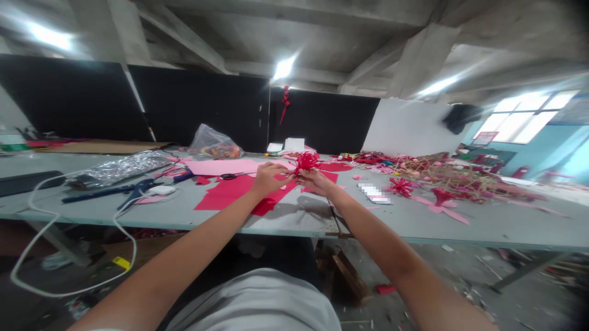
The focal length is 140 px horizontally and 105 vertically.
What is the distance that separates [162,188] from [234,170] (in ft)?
0.853

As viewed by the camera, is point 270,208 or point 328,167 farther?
point 328,167

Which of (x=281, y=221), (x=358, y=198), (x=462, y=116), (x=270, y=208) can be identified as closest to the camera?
(x=281, y=221)

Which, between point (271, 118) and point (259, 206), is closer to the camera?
point (259, 206)

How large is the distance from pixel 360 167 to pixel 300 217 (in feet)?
2.255

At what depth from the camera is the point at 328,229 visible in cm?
35.8

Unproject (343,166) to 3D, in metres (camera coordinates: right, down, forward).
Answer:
(0.299, -0.006, 0.943)

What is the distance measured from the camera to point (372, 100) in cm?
105.8

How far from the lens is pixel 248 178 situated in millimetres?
617

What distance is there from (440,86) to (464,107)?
235.5 cm

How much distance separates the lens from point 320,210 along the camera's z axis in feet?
1.429

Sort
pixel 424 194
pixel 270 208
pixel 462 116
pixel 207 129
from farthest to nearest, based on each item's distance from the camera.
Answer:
pixel 462 116
pixel 207 129
pixel 424 194
pixel 270 208

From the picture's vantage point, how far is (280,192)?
51.6cm

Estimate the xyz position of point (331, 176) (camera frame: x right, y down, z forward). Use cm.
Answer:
(17.8, 6.5, 74.7)

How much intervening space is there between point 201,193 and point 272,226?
0.957 feet

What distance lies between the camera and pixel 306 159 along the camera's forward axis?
444mm

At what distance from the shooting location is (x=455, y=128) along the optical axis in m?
1.147

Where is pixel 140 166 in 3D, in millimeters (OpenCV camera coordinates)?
(-600, -1, 550)

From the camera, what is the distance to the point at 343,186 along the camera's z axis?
626 mm

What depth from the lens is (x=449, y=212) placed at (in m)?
0.496

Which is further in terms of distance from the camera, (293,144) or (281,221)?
(293,144)

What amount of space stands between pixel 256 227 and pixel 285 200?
0.473ft

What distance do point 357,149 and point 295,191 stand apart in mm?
925
